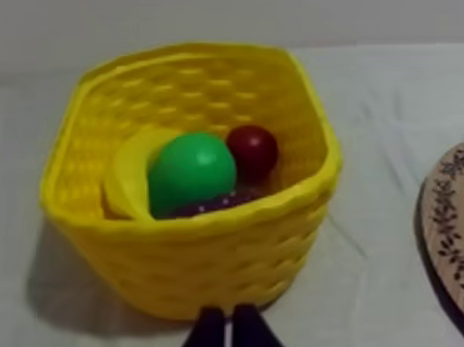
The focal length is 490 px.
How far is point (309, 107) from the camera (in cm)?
32.9
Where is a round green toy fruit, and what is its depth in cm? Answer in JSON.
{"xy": [191, 171], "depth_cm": 36.3}
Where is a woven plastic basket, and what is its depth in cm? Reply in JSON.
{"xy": [196, 256], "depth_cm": 25.2}
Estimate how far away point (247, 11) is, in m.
0.62
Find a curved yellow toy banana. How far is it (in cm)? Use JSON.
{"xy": [124, 175], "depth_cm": 38.5}
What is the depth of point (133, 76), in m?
0.42
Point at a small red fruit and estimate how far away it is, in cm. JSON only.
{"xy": [253, 150], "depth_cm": 39.9}
